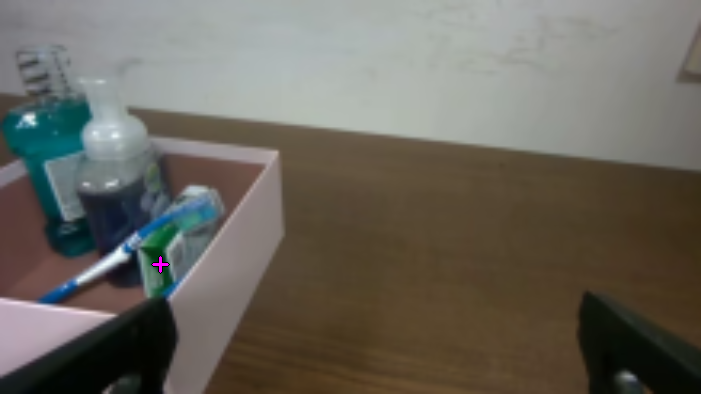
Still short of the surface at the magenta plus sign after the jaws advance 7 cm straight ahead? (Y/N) Y
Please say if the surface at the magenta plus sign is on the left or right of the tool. left
